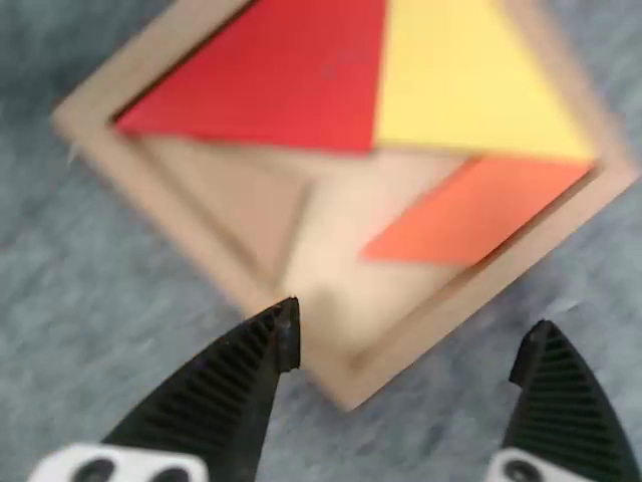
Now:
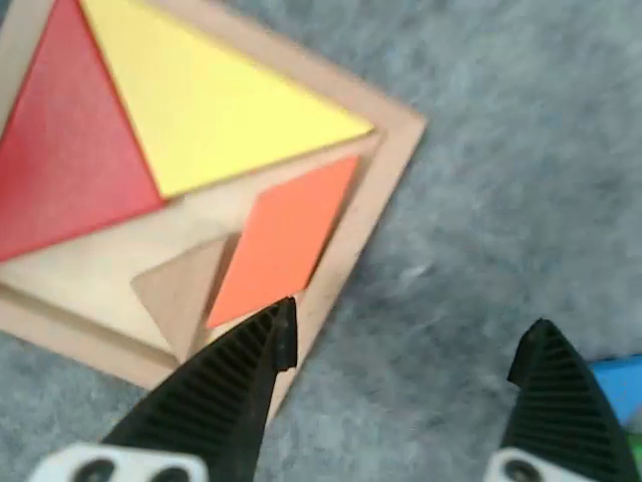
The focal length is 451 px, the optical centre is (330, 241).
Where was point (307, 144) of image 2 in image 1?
[536, 143]
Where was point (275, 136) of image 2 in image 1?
[510, 124]
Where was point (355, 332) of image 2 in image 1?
[483, 344]
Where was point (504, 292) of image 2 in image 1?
[628, 350]
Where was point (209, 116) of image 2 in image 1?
[458, 80]
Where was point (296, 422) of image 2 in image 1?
[391, 413]
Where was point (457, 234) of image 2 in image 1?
[614, 281]
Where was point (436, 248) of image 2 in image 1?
[590, 288]
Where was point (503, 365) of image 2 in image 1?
hidden
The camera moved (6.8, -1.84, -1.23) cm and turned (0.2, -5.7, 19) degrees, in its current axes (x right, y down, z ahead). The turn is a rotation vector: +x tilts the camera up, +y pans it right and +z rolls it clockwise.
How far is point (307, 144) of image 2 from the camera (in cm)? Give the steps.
Same point in image 1: (536, 143)
Lens distortion: small
With the camera's turn undone = (536, 143) rotated by (-0.2, 5.7, -19) degrees = (546, 68)
Shift in x = 546 − 307 = 239 px
Pixels from centre = 546 − 330 = 216 px
Depth = (focal length × move right − pixels from centre × move ahead) ÷ shift = (451 × 6.8 − 216 × (-1.23)) ÷ 239 = (3066.8 − (-265.68)) ÷ 239 = 3332.48 ÷ 239 = 13.9 cm
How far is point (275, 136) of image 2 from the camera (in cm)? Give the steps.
Same point in image 1: (510, 124)
Lens distortion: small
With the camera's turn undone = (510, 124) rotated by (-0.2, 5.7, -19) degrees = (513, 59)
Shift in x = 513 − 275 = 238 px
Pixels from centre = 513 − 330 = 183 px
Depth = (focal length × move right − pixels from centre × move ahead) ÷ shift = (451 × 6.8 − 183 × (-1.23)) ÷ 238 = (3066.8 − (-225.09)) ÷ 238 = 3291.89 ÷ 238 = 13.8 cm
